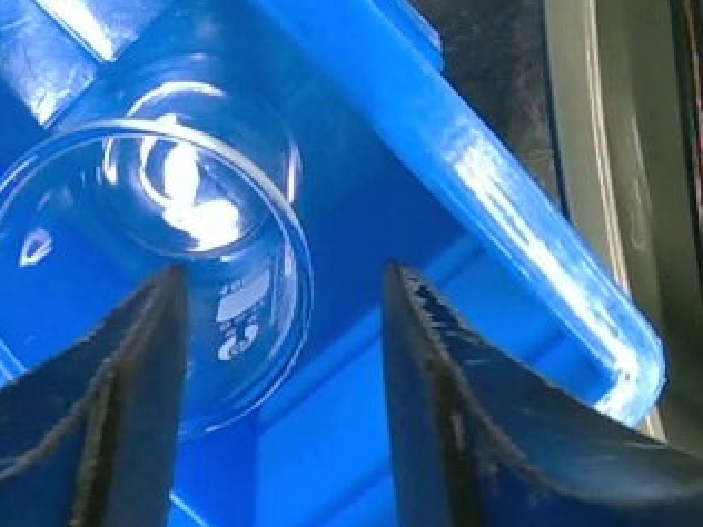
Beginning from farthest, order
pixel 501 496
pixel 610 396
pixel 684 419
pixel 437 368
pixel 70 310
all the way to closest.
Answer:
pixel 684 419 → pixel 70 310 → pixel 610 396 → pixel 437 368 → pixel 501 496

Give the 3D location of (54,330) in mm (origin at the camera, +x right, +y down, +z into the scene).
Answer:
(-57, 13, 165)

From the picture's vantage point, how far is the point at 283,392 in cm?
22.1

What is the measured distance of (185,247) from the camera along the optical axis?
0.179 metres

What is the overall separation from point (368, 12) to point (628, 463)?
0.071 m

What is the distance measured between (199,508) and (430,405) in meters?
0.101

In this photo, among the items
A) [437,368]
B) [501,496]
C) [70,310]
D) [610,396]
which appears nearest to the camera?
[501,496]

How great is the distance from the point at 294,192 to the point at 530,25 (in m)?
0.068

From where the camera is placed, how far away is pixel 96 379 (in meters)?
0.093

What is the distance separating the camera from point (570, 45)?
0.142m

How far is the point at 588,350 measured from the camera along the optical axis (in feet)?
0.467

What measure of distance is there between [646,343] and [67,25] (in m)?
0.139

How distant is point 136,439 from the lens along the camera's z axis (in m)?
0.097

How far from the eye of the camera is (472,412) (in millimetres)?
86

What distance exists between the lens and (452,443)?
0.083 metres

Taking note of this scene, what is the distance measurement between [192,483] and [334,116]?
8.7cm

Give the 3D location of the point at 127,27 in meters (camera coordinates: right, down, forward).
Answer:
(-0.051, -0.054, 0.192)

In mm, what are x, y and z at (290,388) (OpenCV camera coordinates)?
(-16, 31, 221)

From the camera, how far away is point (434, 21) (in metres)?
0.202

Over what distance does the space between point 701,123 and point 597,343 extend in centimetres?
7.0

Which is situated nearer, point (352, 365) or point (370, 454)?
point (370, 454)

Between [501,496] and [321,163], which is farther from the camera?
[321,163]
